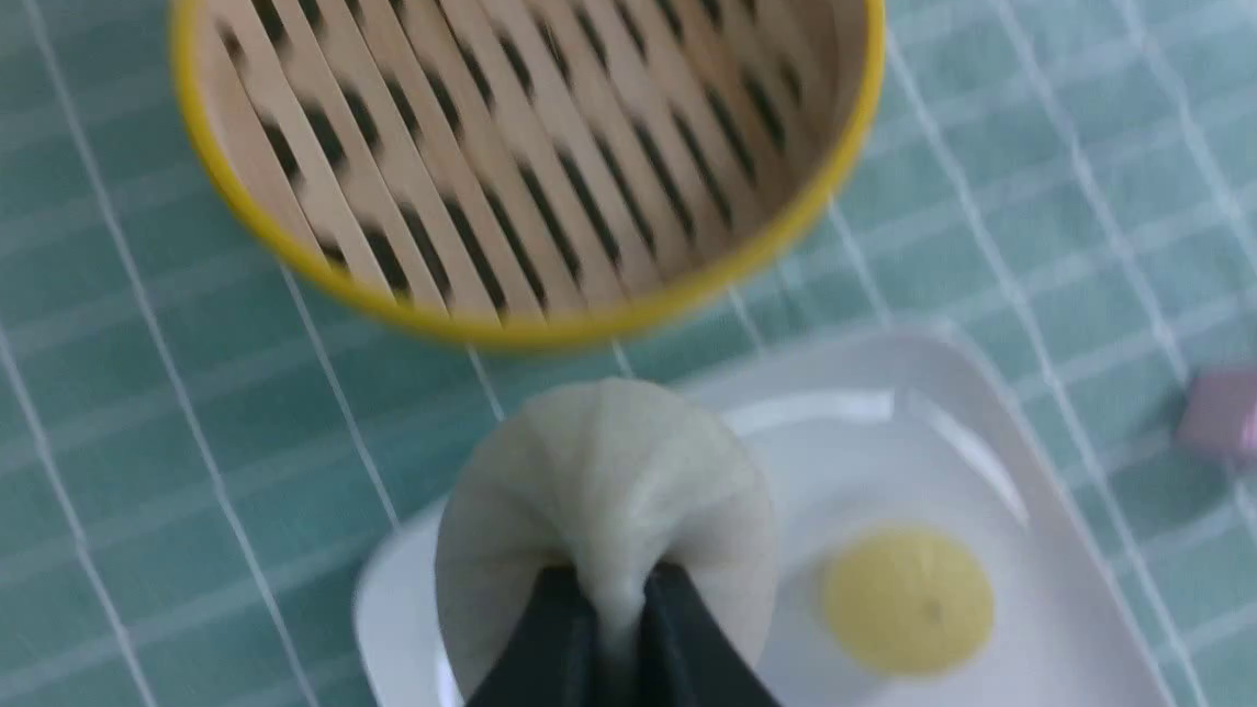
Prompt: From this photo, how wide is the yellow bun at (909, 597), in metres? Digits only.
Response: 0.055

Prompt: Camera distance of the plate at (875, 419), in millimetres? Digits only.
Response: 352

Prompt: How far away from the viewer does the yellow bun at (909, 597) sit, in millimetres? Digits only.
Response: 309

